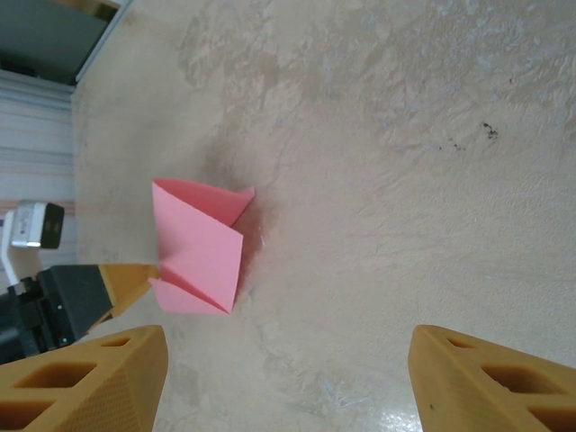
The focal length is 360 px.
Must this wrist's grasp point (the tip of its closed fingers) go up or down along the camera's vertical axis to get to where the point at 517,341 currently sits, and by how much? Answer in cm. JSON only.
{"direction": "down", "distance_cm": 2.6}

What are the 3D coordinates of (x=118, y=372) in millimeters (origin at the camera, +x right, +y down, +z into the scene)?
(-34, 32, 70)

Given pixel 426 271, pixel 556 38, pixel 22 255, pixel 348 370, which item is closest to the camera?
pixel 556 38

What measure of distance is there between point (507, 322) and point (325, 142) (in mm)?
152

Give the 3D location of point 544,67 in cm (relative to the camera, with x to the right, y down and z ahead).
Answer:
(11.7, -6.6, 15.9)

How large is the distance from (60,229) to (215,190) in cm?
16.3

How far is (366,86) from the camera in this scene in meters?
0.225

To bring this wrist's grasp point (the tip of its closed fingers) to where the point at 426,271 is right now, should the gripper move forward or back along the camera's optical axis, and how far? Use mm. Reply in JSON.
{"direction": "forward", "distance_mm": 104}

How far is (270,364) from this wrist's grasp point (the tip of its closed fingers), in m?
0.216

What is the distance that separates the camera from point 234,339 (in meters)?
0.325

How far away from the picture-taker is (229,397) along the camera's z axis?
1.081ft

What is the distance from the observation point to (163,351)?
9.3 cm

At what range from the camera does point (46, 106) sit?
730 millimetres

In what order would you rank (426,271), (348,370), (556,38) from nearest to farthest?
(556,38), (426,271), (348,370)

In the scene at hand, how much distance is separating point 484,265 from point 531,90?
85 mm

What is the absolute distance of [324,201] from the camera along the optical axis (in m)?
0.250

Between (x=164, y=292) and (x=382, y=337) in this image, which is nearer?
(x=382, y=337)

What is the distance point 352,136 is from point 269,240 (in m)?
0.109

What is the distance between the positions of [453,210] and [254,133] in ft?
0.586

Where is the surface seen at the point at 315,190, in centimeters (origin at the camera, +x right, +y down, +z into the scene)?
(2.1, -1.7, 25.6)

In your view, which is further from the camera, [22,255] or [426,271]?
[22,255]

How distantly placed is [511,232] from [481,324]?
49 millimetres

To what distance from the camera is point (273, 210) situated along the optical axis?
288 millimetres

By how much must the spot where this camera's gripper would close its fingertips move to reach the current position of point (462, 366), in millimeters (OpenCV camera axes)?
(34, -4, -25)

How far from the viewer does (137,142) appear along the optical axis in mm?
485

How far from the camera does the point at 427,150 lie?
0.197m

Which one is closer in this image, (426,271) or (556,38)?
(556,38)
